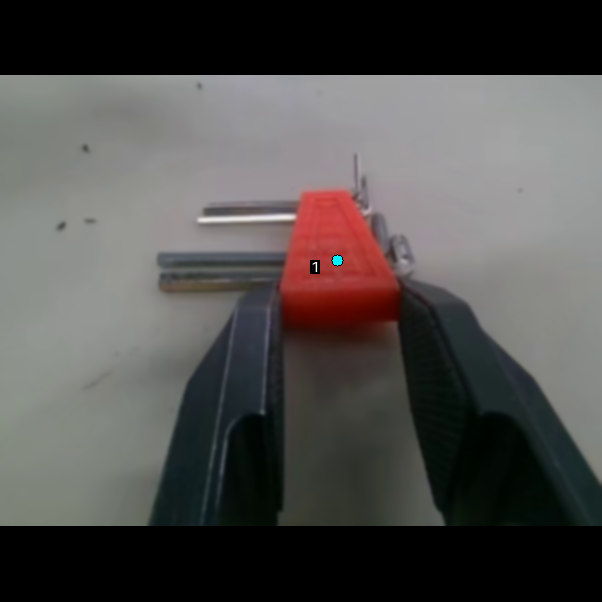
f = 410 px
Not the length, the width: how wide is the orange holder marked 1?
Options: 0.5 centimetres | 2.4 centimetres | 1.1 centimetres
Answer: 2.4 centimetres
